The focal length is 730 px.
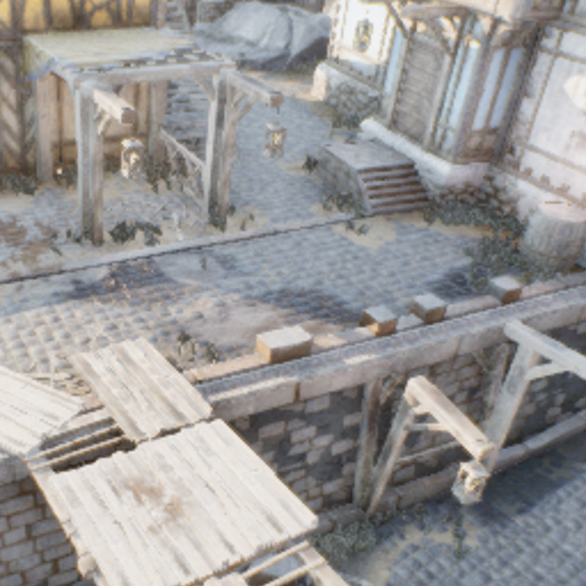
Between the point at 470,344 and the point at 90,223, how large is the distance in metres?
7.22

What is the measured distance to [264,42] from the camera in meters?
26.3

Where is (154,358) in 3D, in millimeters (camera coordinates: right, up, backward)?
(-2063, -969, -10461)

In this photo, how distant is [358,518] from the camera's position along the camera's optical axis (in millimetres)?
12910

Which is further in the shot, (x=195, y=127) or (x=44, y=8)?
(x=195, y=127)

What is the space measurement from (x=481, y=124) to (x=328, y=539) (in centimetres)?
920

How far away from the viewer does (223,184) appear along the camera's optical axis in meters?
14.6

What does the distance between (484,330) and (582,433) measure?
4505 mm

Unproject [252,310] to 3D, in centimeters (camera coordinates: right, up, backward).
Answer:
(-76, -32, -1244)

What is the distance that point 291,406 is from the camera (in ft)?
37.2

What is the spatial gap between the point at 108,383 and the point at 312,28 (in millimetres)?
19499

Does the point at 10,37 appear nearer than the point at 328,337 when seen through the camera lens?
No

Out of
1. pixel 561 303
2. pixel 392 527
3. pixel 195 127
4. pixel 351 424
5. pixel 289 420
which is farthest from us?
pixel 195 127

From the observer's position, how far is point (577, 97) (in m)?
15.2

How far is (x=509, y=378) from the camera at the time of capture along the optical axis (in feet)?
43.1

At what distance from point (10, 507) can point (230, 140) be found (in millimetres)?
8062

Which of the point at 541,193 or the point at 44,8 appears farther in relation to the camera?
the point at 541,193

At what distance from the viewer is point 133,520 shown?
25.7ft

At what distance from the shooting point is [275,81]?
24.7m

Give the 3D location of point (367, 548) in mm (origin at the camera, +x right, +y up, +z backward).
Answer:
(1160, -4316, -12469)

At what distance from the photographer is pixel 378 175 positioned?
54.9 ft

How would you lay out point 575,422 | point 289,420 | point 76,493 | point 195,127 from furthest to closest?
point 195,127 > point 575,422 > point 289,420 > point 76,493

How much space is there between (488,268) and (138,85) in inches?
333
